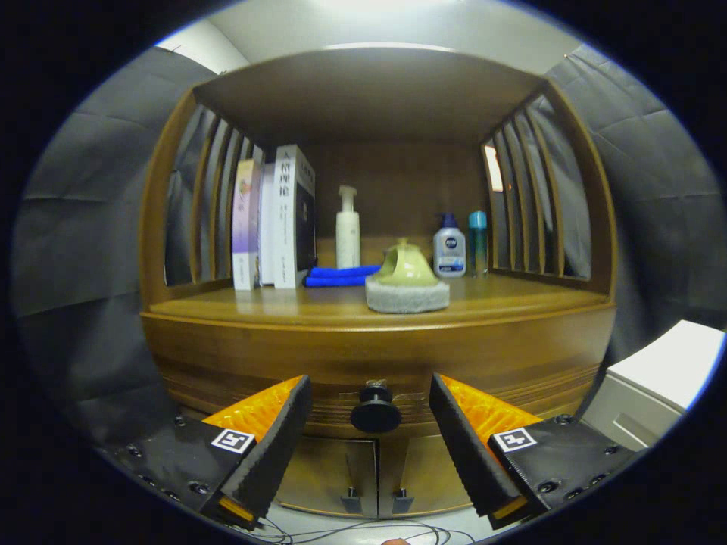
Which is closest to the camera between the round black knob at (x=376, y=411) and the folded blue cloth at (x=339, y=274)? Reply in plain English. The round black knob, I think.
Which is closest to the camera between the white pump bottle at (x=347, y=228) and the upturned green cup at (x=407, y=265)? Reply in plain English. The upturned green cup, I think.
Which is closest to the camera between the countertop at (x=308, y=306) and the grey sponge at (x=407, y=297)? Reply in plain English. The grey sponge, I think.
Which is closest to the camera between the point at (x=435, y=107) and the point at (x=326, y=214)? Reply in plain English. The point at (x=435, y=107), I think.
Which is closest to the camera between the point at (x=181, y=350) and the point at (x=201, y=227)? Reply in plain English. The point at (x=181, y=350), I think.
